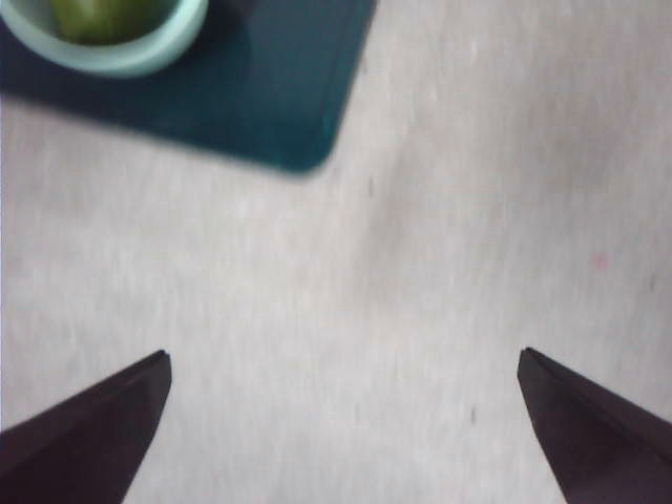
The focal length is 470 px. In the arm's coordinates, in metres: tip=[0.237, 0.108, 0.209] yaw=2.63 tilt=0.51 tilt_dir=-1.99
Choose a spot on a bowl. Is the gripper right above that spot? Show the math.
Bowl: at (114, 55)
Where the gripper would land: (357, 335)
Offset right in the picture ~ -0.137 m
Offset up in the picture ~ 0.155 m
Picture right, in the arm's axes = (cos(yaw), sin(yaw)) = (cos(2.63), sin(2.63)) = (-0.872, 0.490)
Picture up, in the arm's axes = (-sin(yaw), cos(yaw)) = (-0.490, -0.872)
Move = offset right * picture right + offset up * picture up = -0.137 * (-0.872, 0.490) + 0.155 * (-0.490, -0.872) = (0.044, -0.202) m
New position = tip + move = (0.237, 0.108) + (0.044, -0.202) = (0.281, -0.094) m
Length of the move = sqrt(0.044**2 + (-0.202)**2) = 0.207 m
Lined up (within 0.02 m)? 0.207 >= 0.02, so no
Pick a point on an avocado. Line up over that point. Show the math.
Avocado: at (100, 16)
Where the gripper would land: (357, 335)
Offset right in the picture ~ -0.149 m
Offset up in the picture ~ 0.180 m
Picture right, in the arm's axes = (cos(yaw), sin(yaw)) = (cos(2.63), sin(2.63)) = (-0.872, 0.490)
Picture up, in the arm's axes = (-sin(yaw), cos(yaw)) = (-0.490, -0.872)
Move = offset right * picture right + offset up * picture up = -0.149 * (-0.872, 0.490) + 0.180 * (-0.490, -0.872) = (0.042, -0.230) m
New position = tip + move = (0.237, 0.108) + (0.042, -0.230) = (0.279, -0.122) m
Length of the move = sqrt(0.042**2 + (-0.230)**2) = 0.234 m
Lined up before moving (within 0.02 m)? 0.234 >= 0.02, so no
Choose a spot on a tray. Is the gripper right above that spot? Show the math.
Tray: at (264, 96)
Where the gripper would land: (357, 335)
Offset right in the picture ~ -0.065 m
Offset up in the picture ~ 0.156 m
Picture right, in the arm's axes = (cos(yaw), sin(yaw)) = (cos(2.63), sin(2.63)) = (-0.872, 0.490)
Picture up, in the arm's axes = (-sin(yaw), cos(yaw)) = (-0.490, -0.872)
Move = offset right * picture right + offset up * picture up = -0.065 * (-0.872, 0.490) + 0.156 * (-0.490, -0.872) = (-0.020, -0.168) m
New position = tip + move = (0.237, 0.108) + (-0.020, -0.168) = (0.217, -0.060) m
Length of the move = sqrt((-0.020)**2 + (-0.168)**2) = 0.169 m
Lined up (within 0.02 m)? 0.169 >= 0.02, so no
